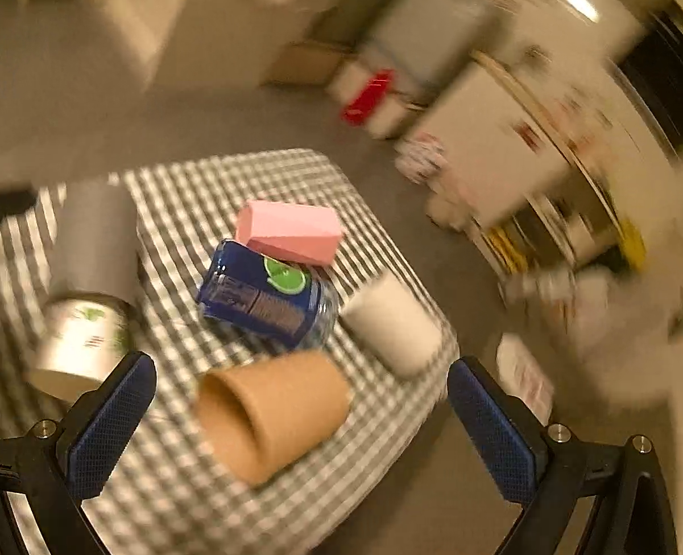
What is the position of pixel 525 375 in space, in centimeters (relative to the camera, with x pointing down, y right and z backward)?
(31.6, 59.2, -98.1)

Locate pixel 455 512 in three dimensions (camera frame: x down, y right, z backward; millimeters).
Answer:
(493, 252, -589)

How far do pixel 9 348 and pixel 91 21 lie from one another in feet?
5.918

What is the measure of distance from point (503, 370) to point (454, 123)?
4.559ft

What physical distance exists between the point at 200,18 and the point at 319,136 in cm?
79.5

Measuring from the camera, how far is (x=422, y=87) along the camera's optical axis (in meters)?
1.663

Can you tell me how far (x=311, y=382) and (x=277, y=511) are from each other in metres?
0.121

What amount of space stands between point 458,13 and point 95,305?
1941 mm

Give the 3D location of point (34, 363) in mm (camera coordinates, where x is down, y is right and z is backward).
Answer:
(54, -173, -140)

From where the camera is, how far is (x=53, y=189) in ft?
0.772

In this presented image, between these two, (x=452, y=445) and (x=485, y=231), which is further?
(x=485, y=231)

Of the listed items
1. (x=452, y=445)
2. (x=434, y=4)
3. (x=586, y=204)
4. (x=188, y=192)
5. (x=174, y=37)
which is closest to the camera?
(x=188, y=192)

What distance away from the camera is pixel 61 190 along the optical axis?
0.792ft

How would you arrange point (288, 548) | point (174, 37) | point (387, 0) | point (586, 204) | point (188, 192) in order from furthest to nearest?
point (586, 204), point (387, 0), point (174, 37), point (188, 192), point (288, 548)

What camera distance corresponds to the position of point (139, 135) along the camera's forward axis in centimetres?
93.5

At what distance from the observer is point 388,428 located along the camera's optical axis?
0.345m

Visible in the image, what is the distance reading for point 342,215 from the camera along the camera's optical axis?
1.560 ft

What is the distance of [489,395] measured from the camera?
0.086 m

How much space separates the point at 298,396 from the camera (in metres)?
0.219

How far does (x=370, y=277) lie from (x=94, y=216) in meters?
0.328

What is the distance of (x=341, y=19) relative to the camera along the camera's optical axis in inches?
57.61

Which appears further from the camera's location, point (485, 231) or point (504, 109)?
point (485, 231)

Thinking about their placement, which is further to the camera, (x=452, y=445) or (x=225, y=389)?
(x=452, y=445)
